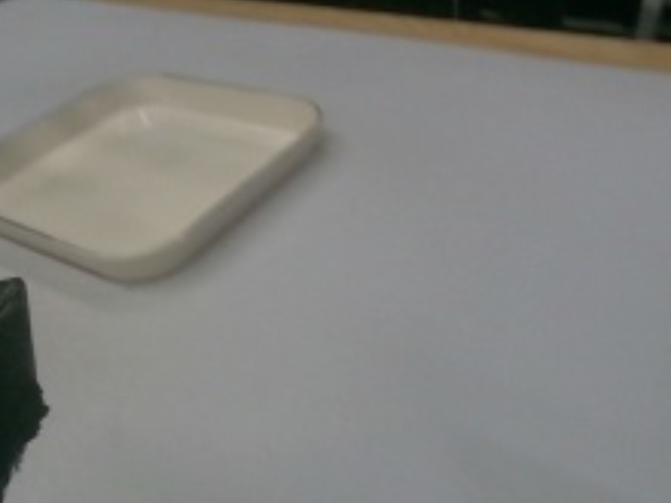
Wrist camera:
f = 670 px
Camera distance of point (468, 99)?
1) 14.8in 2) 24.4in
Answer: 1
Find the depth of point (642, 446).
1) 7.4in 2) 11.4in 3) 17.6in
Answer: 1
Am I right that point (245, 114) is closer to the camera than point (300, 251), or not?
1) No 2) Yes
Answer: 1
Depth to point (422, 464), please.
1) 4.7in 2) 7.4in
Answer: 2
